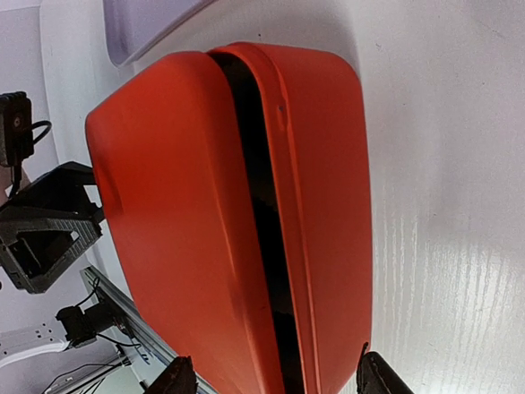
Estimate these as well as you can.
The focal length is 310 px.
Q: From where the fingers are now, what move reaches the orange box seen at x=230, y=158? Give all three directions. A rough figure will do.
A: Left 0.01 metres; up 0.06 metres; forward 0.03 metres.
